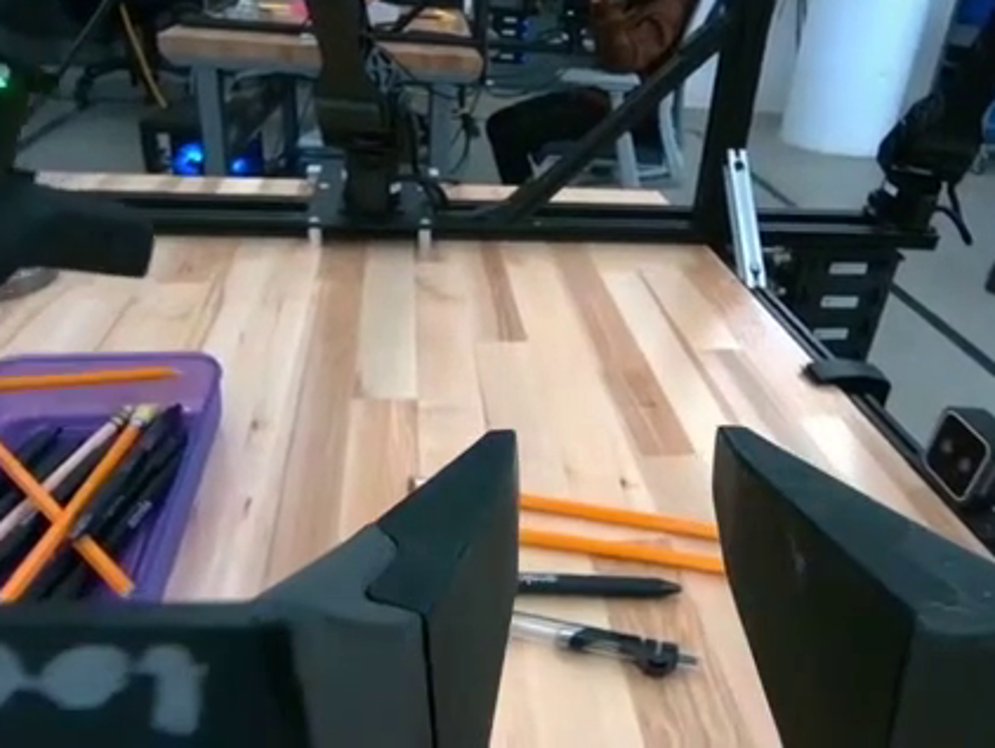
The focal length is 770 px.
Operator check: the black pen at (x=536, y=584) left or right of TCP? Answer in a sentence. For the black pen at (x=536, y=584), it's left.
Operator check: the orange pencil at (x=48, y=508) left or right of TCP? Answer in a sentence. For the orange pencil at (x=48, y=508), it's left.
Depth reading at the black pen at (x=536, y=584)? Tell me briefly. Maybe 14.8 in.
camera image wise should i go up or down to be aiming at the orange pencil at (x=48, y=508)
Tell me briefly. Down, toward the orange pencil at (x=48, y=508).
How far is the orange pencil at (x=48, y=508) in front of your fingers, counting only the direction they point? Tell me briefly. The orange pencil at (x=48, y=508): 8.6 in.
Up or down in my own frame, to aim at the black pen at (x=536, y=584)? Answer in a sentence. Go down.
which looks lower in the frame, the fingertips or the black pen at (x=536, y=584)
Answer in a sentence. The black pen at (x=536, y=584) is lower in the frame.
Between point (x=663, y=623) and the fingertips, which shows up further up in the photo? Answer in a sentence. In the photo, the fingertips appear further up.
